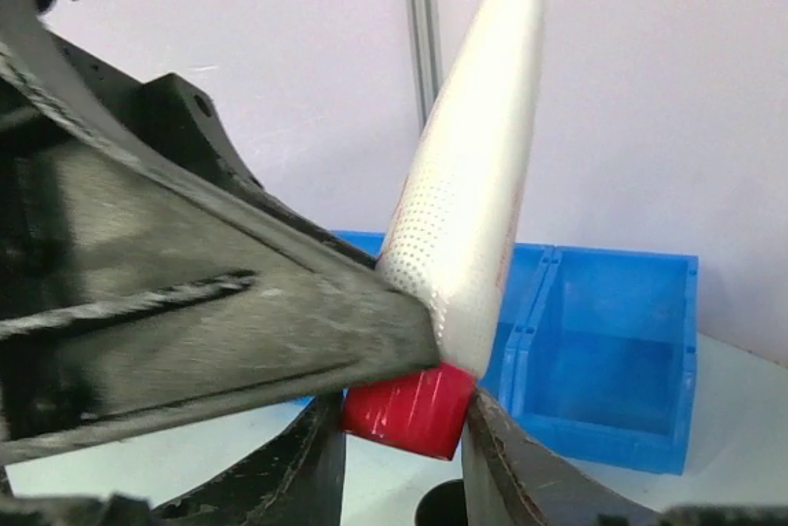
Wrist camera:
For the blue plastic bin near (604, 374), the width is 15.2 centimeters.
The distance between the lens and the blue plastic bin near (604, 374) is 65.9 centimeters.
